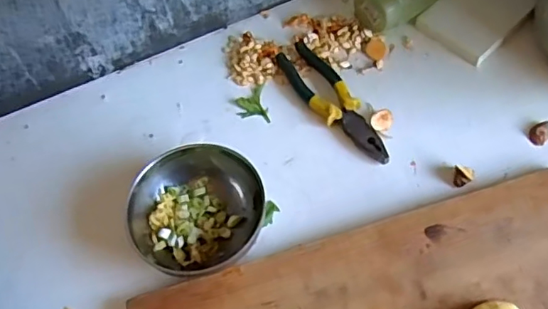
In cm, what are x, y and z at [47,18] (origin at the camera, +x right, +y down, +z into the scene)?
(-25.9, -15.5, 62.9)

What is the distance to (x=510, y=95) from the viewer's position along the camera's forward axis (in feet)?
2.184

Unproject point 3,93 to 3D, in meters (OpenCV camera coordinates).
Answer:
(-0.337, -0.076, 0.688)

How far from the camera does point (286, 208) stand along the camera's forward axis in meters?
0.617

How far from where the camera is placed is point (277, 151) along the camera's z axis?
0.654m

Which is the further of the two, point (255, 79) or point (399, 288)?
point (255, 79)

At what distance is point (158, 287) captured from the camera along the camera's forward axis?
559mm

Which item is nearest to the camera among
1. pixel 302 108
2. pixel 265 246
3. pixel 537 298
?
pixel 537 298

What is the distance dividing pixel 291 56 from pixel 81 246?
0.347 metres

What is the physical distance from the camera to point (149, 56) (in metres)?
0.746

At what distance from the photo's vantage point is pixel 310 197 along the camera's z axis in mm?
622

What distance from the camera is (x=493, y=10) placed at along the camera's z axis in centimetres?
71.7

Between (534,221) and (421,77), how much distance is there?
22.6cm

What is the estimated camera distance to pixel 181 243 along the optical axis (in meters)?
0.585

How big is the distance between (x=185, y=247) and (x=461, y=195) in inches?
11.79

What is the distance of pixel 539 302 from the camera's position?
528mm

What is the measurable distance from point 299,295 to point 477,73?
360 millimetres

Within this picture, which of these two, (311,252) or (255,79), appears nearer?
(311,252)

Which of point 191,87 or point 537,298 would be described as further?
point 191,87

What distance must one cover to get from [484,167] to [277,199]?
0.782 feet

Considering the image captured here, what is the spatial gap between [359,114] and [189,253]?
0.835ft

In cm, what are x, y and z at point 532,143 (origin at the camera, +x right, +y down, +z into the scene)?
(29.7, -1.3, 63.3)

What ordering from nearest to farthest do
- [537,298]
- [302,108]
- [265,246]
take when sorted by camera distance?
[537,298] → [265,246] → [302,108]
